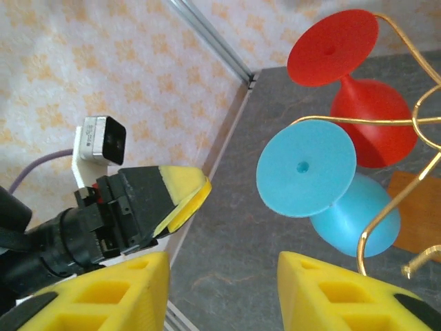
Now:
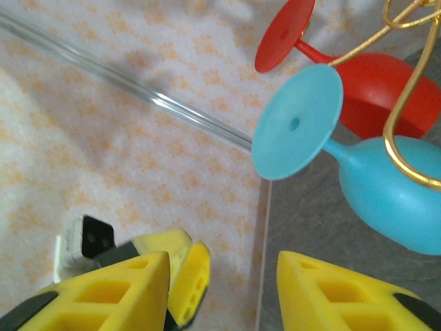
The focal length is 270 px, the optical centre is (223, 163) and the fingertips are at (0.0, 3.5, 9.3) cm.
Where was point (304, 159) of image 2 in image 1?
[308, 210]
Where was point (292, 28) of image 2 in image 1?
[340, 50]
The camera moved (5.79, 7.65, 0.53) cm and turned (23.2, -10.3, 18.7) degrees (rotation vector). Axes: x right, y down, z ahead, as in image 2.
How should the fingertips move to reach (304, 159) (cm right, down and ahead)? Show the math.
Match in image 1: (308, 210)
Lens distortion: small
Corrected for the turn = (308, 210) rotated by (-23.2, 10.3, -18.7) degrees = (418, 298)
Parallax in y = 298 − 159 = 139 px
Pixels from centre = 298 − 163 = 135 px
Depth = (focal length × move down − pixels from centre × move ahead) ÷ parallax = (270 × 7.65 − 135 × 0.53) ÷ 139 = (2065.5 − 71.55) ÷ 139 = 1993.95 ÷ 139 = 14.3 cm
Right of the camera = (x − centre x) × depth ÷ focal length = (304 − 223) × 14.3 ÷ 270 = 4.3 cm
Down from the camera = (y − centre y) × depth ÷ focal length = (159 − 163) × 14.3 ÷ 270 = -0.2 cm
Offset = (right, down, depth) − fingertips = (4.3, -0.2, 14.3) − (0.0, 3.5, 9.3) = (4.3, -3.7, 5.0) cm
Is that point where the fingertips would close? no
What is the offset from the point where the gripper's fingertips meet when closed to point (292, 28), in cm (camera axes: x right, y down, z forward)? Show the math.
Match in image 1: (340, 50)
Lens distortion: small
Corrected for the turn = (340, 50) rotated by (-23.2, 10.3, -18.7) degrees = (360, 122)
Parallax in y = 122 − 28 = 94 px
Pixels from centre = 122 − 163 = -41 px
Depth = (focal length × move down − pixels from centre × move ahead) ÷ parallax = (270 × 7.65 − (-41) × 0.53) ÷ 94 = (2065.5 − (-21.73)) ÷ 94 = 2087.23 ÷ 94 = 22.2 cm
Right of the camera = (x − centre x) × depth ÷ focal length = (292 − 223) × 22.2 ÷ 270 = 5.7 cm
Down from the camera = (y − centre y) × depth ÷ focal length = (28 − 163) × 22.2 ÷ 270 = -11.1 cm
Offset = (right, down, depth) − fingertips = (5.7, -11.1, 22.2) − (0.0, 3.5, 9.3) = (5.7, -14.6, 12.9) cm
Is that point where the fingertips would close? no
